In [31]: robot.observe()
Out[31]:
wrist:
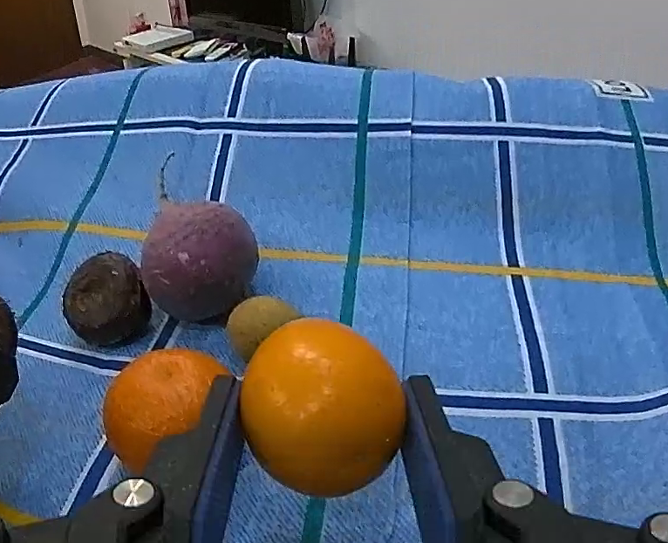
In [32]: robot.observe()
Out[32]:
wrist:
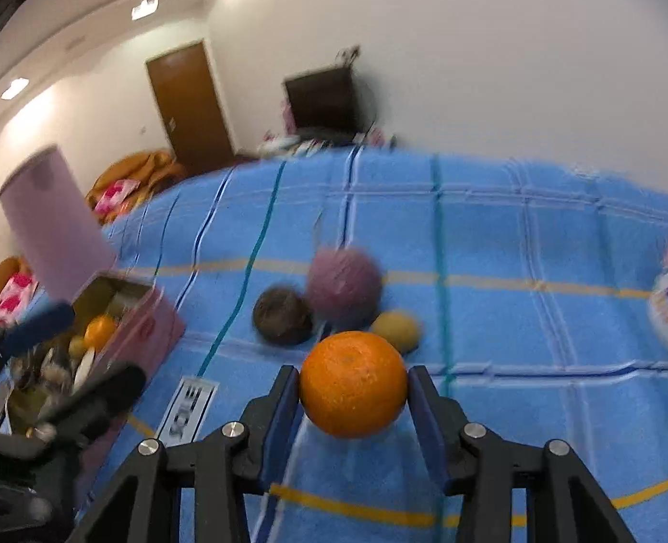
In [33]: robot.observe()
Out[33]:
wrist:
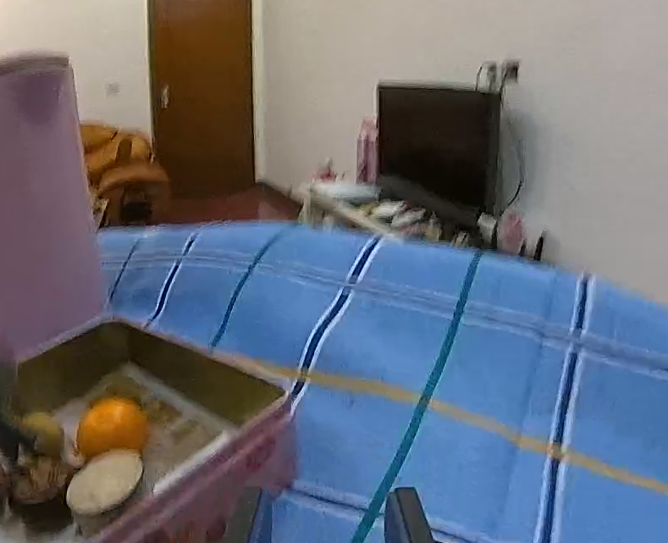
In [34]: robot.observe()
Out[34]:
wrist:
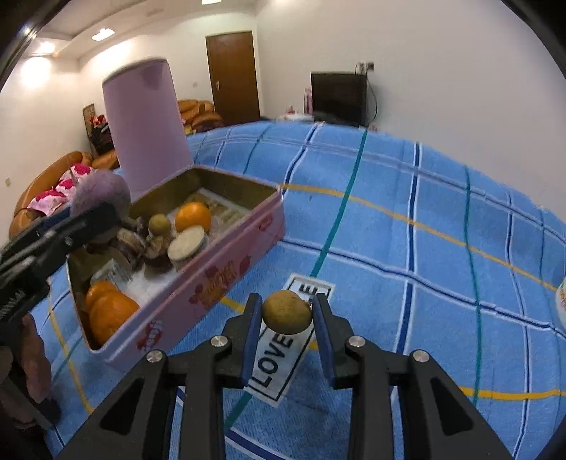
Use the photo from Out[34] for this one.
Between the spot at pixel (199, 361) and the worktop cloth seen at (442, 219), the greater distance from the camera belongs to the worktop cloth seen at (442, 219).
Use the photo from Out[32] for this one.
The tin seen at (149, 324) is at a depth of 0.186 metres.
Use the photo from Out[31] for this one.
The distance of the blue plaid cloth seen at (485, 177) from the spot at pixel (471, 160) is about 0.011 metres.
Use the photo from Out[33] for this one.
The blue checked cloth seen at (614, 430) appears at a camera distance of 0.250 metres.
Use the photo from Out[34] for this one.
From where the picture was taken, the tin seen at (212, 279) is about 0.144 metres away.
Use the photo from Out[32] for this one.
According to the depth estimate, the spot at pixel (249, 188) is 0.300 metres from the camera.
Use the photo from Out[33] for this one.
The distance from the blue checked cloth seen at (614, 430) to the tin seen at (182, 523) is 0.229 metres.
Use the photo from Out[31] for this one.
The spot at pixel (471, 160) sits 0.265 metres from the camera.
